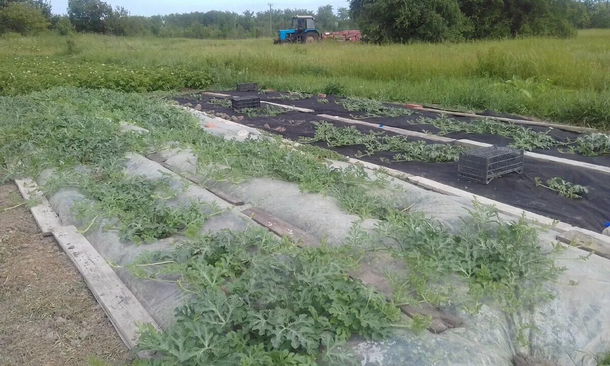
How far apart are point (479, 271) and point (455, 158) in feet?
10.2

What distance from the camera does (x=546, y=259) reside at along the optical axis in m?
2.65

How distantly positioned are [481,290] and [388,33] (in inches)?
1025

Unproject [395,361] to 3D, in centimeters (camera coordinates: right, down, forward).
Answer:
(40, 79, 203)

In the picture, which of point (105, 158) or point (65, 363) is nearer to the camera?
point (65, 363)

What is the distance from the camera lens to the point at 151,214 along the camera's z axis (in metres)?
3.64

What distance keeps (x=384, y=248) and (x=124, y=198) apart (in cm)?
229

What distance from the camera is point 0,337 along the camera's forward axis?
8.46ft

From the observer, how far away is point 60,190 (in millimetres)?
4320

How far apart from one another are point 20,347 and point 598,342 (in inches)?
120

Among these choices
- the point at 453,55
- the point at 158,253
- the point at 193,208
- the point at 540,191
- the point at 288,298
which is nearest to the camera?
the point at 288,298

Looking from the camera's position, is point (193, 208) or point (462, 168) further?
point (462, 168)

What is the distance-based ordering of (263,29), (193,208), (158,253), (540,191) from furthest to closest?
1. (263,29)
2. (540,191)
3. (193,208)
4. (158,253)

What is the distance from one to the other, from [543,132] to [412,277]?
16.3ft

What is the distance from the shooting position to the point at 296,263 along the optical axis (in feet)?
8.52

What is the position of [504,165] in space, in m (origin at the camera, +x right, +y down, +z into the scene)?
(2.10, -0.18, 4.84)

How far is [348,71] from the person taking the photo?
43.8 ft

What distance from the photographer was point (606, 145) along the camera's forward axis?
5.59 meters

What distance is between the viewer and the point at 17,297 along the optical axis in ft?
9.69

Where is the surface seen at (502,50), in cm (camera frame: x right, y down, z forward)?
(521, -351, 1212)

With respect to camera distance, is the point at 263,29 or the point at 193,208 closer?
the point at 193,208

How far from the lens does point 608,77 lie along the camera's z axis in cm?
862

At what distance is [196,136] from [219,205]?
2186 millimetres
